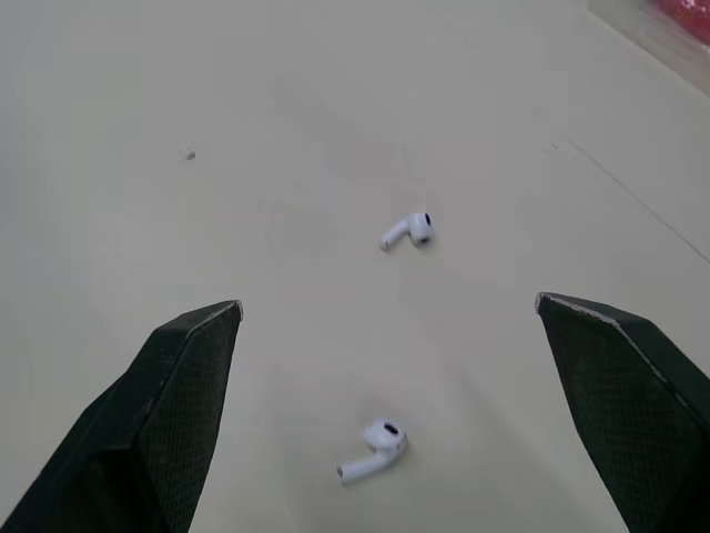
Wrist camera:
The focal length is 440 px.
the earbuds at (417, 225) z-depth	229 millimetres
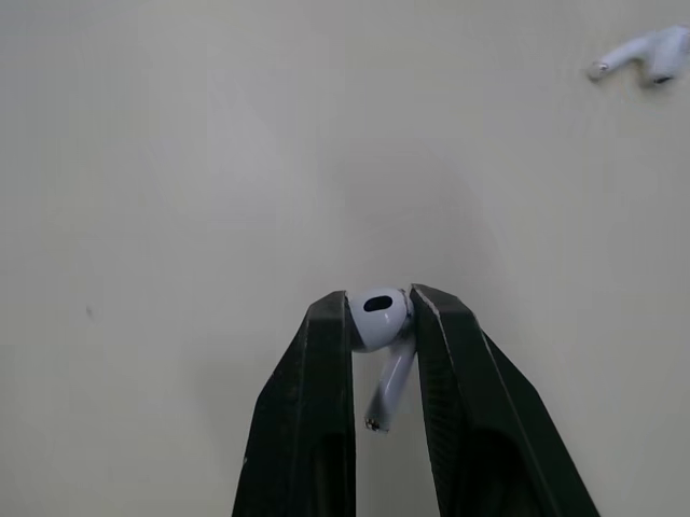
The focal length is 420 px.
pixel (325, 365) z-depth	70 millimetres
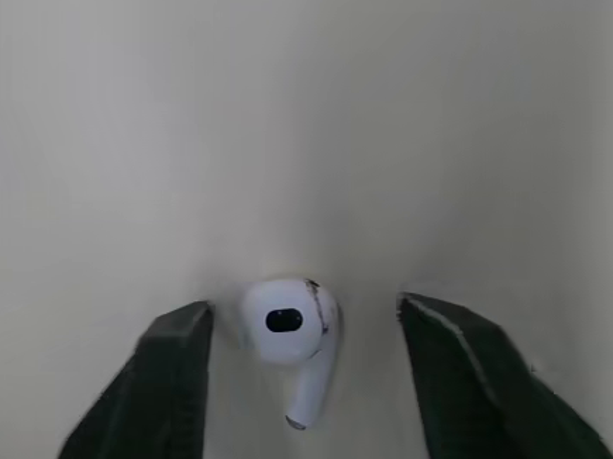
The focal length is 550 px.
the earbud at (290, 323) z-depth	93 millimetres
